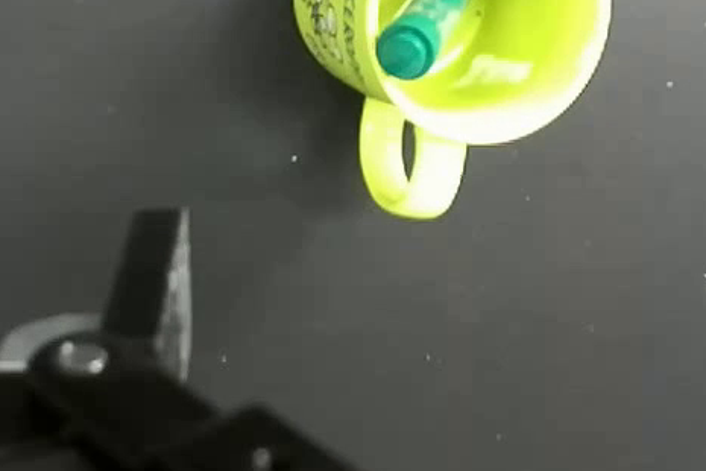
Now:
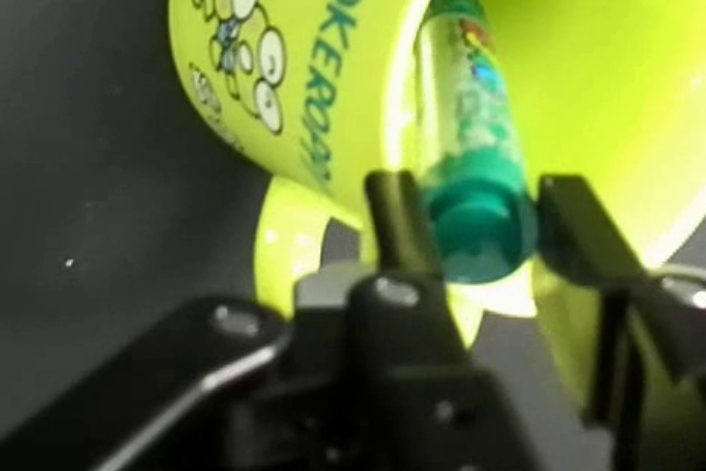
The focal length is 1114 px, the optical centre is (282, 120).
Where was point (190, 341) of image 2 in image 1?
on the gripper
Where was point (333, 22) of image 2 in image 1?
out of view
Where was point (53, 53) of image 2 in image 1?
[243, 38]
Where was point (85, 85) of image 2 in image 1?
[263, 53]
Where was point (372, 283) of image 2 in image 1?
on the gripper
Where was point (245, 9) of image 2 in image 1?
out of view
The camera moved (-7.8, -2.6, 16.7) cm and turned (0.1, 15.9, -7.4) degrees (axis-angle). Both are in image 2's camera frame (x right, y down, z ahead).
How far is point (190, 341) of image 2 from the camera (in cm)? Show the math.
Same point in image 1: it moves with the camera, so can't triangulate
Depth ≈ 11.7 cm
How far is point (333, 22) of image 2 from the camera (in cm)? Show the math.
Same point in image 1: out of view, so can't triangulate
Depth ≈ 17.2 cm
